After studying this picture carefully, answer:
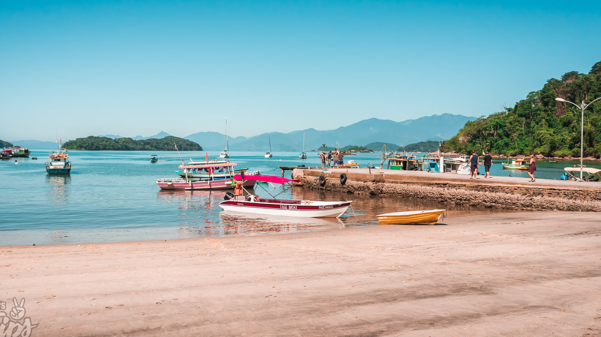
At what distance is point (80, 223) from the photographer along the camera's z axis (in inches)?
752

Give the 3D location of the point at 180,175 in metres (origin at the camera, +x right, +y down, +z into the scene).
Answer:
(-13.83, 0.84, 40.01)

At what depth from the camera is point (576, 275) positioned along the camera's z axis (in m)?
7.90

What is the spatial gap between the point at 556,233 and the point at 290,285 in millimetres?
10863

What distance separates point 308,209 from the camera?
19902 millimetres

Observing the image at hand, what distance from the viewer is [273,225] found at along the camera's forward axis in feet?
61.4

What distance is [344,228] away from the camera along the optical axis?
17.3 m

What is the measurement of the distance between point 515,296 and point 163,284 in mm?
6796

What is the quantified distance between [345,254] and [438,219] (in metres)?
9.07

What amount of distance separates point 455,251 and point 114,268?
9.32m

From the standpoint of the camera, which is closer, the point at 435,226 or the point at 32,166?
the point at 435,226

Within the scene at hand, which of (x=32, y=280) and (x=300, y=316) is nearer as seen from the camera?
(x=300, y=316)

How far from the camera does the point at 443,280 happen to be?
7.60m

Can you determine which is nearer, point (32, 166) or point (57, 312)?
point (57, 312)

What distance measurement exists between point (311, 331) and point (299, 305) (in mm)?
1028

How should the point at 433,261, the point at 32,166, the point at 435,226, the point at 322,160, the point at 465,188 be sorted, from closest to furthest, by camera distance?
the point at 433,261
the point at 435,226
the point at 465,188
the point at 322,160
the point at 32,166

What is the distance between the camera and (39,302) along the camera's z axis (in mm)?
6165

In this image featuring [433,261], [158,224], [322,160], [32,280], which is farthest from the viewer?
[322,160]

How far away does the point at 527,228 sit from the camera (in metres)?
14.0

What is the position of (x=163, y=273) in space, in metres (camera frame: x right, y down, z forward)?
(-3.21, 2.46, 8.14)

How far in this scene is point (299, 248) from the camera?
11175mm

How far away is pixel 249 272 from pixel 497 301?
502 centimetres

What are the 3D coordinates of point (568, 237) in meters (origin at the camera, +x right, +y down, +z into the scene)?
(8.90, 2.31, 12.10)
